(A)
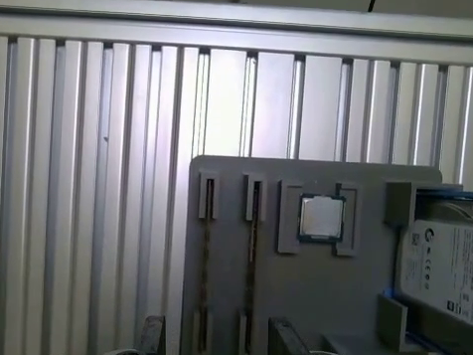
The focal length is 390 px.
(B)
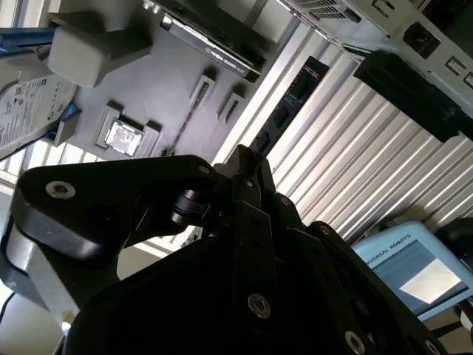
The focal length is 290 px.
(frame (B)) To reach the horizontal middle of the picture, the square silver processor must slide right.
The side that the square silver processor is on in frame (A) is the right.
